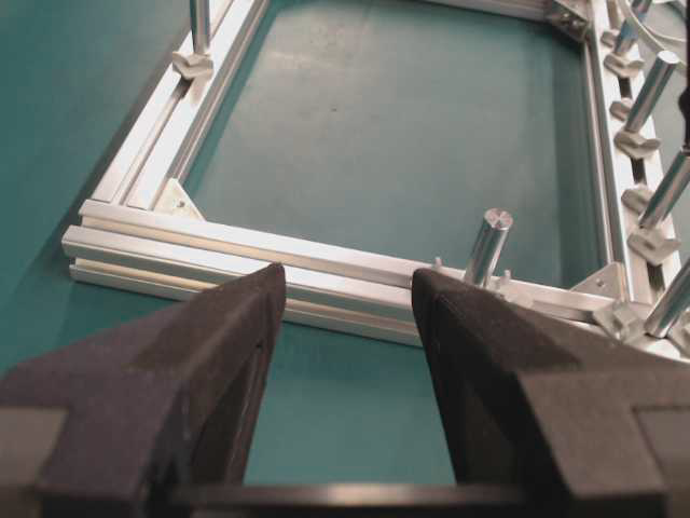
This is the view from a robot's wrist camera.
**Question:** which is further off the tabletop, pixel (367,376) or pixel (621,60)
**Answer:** pixel (621,60)

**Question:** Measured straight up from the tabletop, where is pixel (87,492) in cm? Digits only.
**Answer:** 23

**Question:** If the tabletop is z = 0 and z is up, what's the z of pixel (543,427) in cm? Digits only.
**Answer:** 23

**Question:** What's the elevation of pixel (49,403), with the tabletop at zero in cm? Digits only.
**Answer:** 23

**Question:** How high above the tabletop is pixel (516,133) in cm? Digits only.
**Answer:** 0

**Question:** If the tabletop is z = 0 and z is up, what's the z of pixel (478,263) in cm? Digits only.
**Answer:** 5

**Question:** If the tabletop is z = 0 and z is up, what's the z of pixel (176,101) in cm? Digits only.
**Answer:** 2

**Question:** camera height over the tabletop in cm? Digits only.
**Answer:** 28

